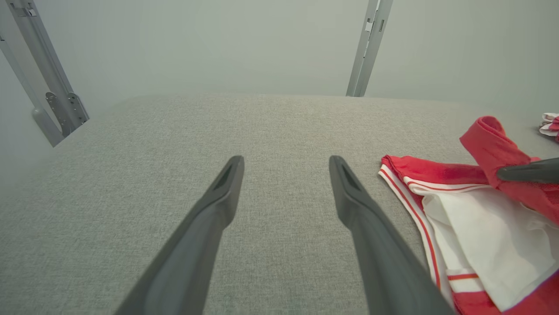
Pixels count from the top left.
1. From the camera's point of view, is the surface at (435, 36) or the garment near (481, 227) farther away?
The surface at (435, 36)
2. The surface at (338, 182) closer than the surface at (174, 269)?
No
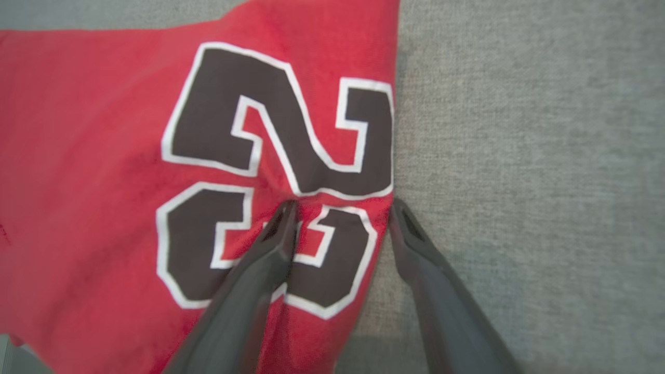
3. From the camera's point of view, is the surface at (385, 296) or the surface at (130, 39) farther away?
The surface at (130, 39)
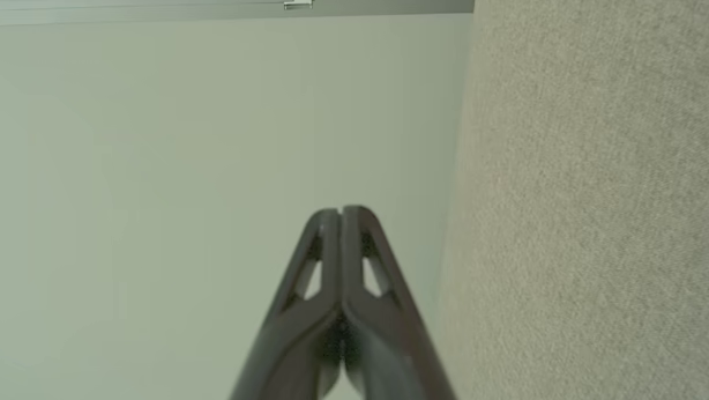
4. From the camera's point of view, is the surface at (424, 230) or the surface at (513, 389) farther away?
The surface at (424, 230)
